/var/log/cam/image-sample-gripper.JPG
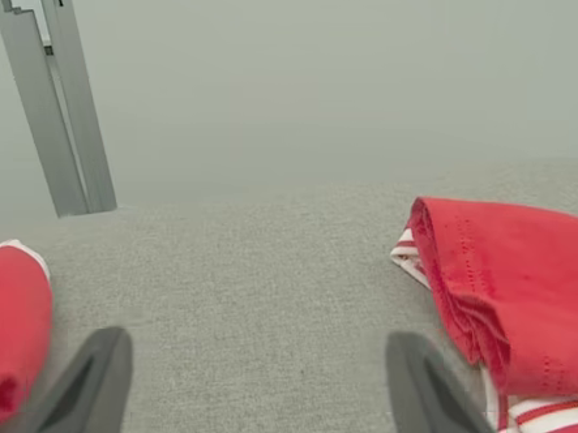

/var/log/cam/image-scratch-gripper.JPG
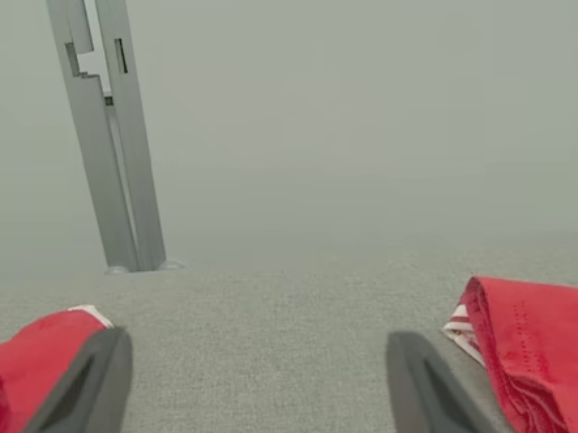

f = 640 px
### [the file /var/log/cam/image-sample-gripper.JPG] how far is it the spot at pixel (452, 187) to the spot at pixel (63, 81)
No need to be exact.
About 45 centimeters

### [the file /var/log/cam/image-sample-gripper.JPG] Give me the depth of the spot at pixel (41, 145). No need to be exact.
About 73 centimeters

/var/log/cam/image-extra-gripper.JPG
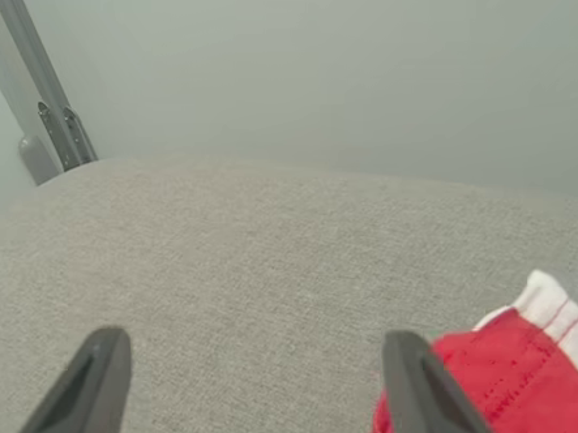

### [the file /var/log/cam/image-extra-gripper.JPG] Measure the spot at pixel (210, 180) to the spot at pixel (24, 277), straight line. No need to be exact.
About 16 centimeters

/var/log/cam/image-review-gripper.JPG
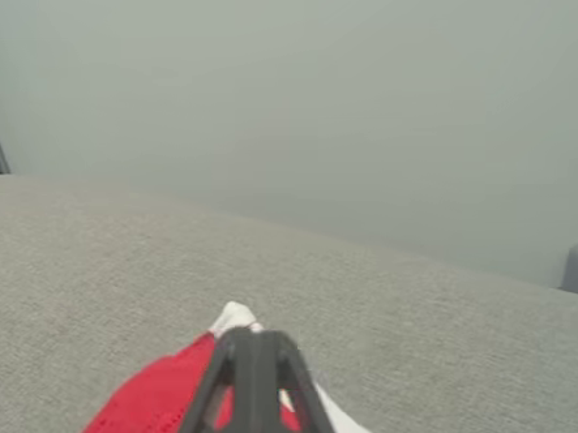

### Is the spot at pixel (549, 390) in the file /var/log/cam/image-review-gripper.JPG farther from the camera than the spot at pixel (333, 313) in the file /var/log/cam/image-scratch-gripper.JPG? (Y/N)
N

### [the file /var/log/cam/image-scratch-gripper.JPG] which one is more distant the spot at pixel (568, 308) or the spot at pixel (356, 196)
The spot at pixel (356, 196)

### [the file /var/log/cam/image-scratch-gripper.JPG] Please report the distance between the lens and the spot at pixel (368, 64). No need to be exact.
About 73 centimeters

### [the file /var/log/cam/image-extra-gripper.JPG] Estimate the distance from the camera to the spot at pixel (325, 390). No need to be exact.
About 28 centimeters

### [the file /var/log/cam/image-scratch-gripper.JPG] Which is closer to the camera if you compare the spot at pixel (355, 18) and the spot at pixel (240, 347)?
The spot at pixel (240, 347)

